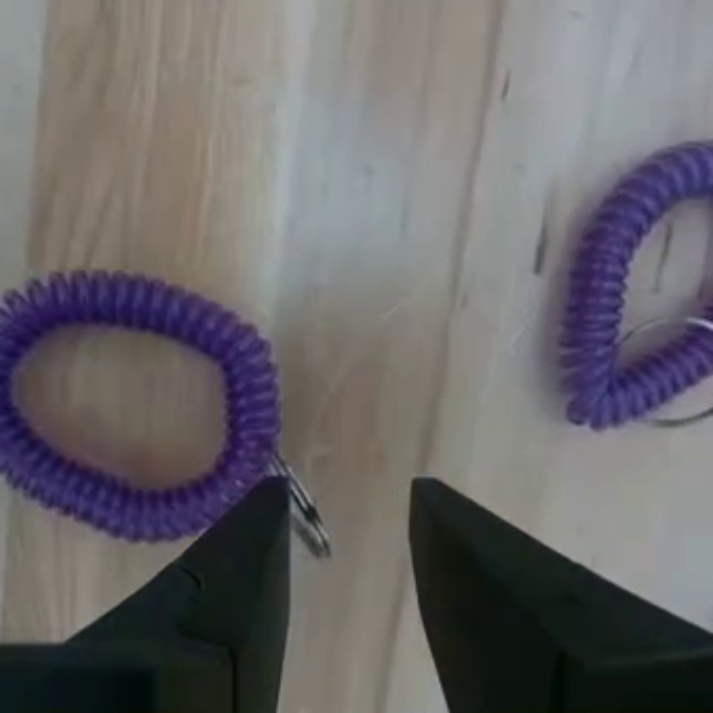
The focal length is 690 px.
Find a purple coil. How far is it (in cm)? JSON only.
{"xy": [79, 298], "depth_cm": 11.5}
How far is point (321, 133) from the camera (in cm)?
12.1
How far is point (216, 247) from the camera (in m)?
0.122
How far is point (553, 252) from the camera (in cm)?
13.2
